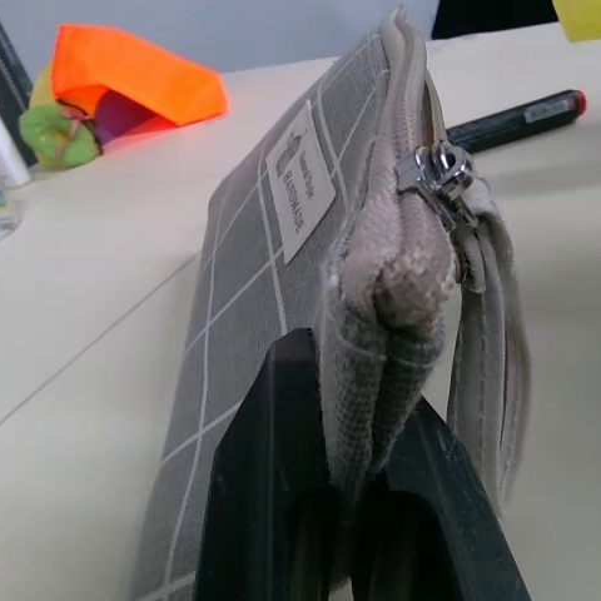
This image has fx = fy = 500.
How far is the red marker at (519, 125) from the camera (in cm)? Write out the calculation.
Physical size: about 1.8 cm
Edges: (514, 108), (523, 138)
Size in the image = sqrt((523 - 514)^2 + (138 - 108)^2) = 31 px
Depth = focal length * physical size / size in the image = 500 * 1.8 / 31 = 29.0 cm
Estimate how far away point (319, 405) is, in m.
0.07
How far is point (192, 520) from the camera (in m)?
0.12
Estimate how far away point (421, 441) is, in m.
0.06
